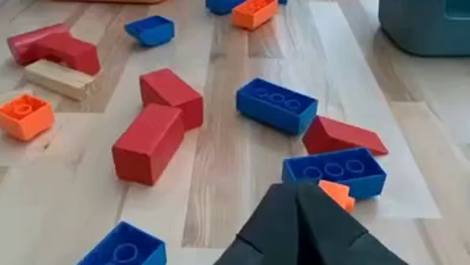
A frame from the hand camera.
<question>narrower than 0.027 m, the red block near <147, 145>?</question>
<answer>no</answer>
<question>How long do you think the red block near <147, 145> is (meters)? Number only.</question>
<answer>0.065</answer>
<question>Judging from the image, how far is the orange block near <253, 12> from the red block near <147, 145> (meters)? Number only.</question>
<answer>0.292</answer>
<question>Give me the depth of the red block near <147, 145>. [meters] Number only.</question>
<answer>0.302</answer>
